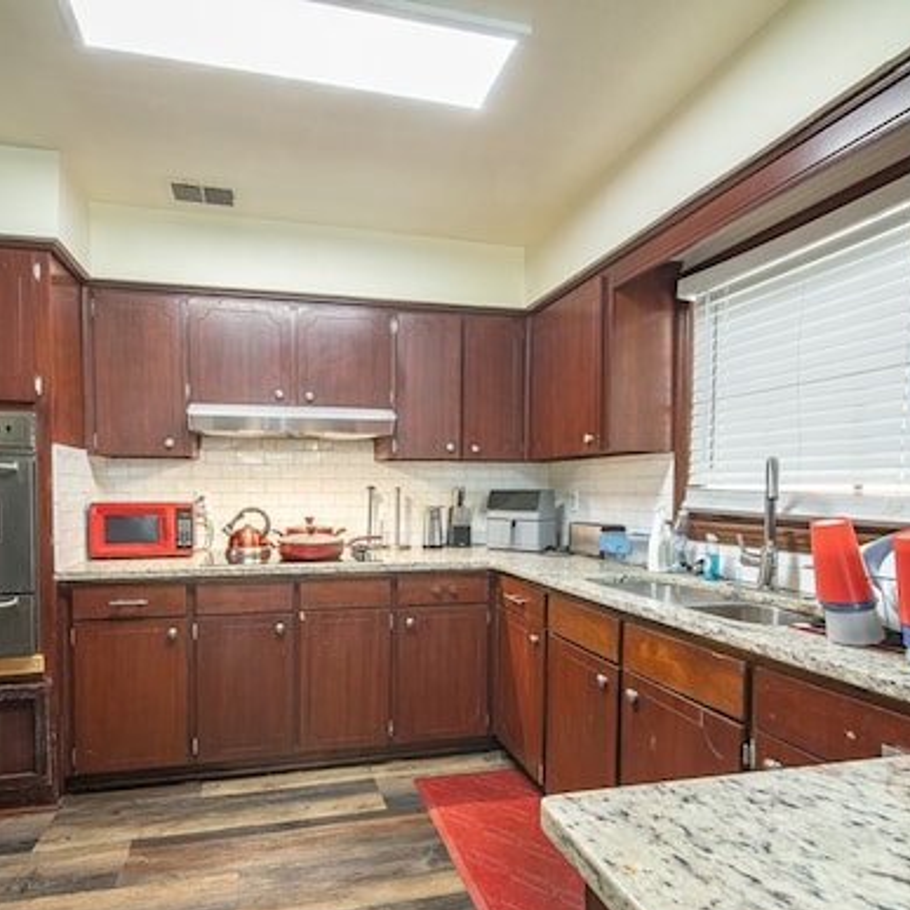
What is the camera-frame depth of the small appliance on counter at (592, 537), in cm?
293.8
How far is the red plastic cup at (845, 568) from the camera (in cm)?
129.0
